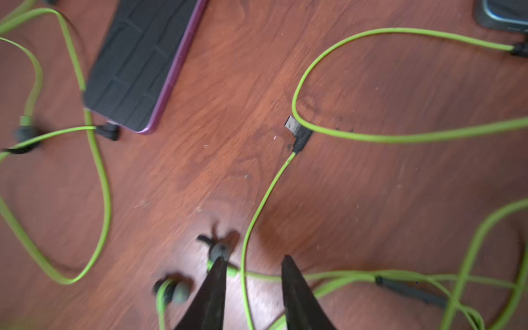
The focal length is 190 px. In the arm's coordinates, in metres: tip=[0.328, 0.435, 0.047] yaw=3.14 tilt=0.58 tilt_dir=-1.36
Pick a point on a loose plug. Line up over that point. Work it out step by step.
Loose plug: pixel (298, 134)
Where the gripper would land: (262, 248)
Error right in the image ≈ 0.025 m
Error up in the image ≈ 0.070 m
Image right, in the arm's axes = (cos(yaw), sin(yaw)) = (cos(3.14), sin(3.14)) = (-1.000, 0.002)
Image up, in the arm's axes = (-sin(yaw), cos(yaw)) = (-0.002, -1.000)
Move = error right × image right + error up × image up = 0.025 × (-1.000, 0.002) + 0.070 × (-0.002, -1.000) = (-0.025, -0.070) m
Target = tip + move = (0.328, 0.435) + (-0.025, -0.070) = (0.303, 0.365) m
Distance to move = √((-0.025)² + (-0.070)²) = 0.074 m
Already lined up (within 0.02 m)? 0.074 ≥ 0.02, so no
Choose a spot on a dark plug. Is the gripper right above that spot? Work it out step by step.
Dark plug: pixel (110, 132)
Where the gripper would land: (262, 248)
Error right in the image ≈ -0.116 m
Error up in the image ≈ 0.076 m
Image right, in the arm's axes = (cos(yaw), sin(yaw)) = (cos(3.14), sin(3.14)) = (-1.000, 0.002)
Image up, in the arm's axes = (-sin(yaw), cos(yaw)) = (-0.002, -1.000)
Move = error right × image right + error up × image up = -0.116 × (-1.000, 0.002) + 0.076 × (-0.002, -1.000) = (0.116, -0.076) m
Target = tip + move = (0.328, 0.435) + (0.116, -0.076) = (0.444, 0.359) m
Distance to move = √(0.116² + (-0.076)²) = 0.139 m
Lined up (within 0.02 m)? 0.139 ≥ 0.02, so no
